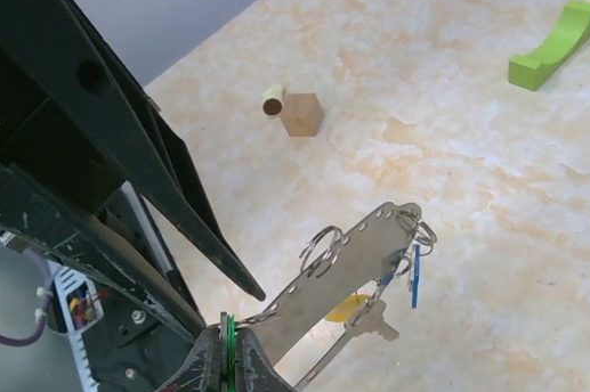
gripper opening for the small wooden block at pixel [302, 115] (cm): 4
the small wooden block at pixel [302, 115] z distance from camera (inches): 19
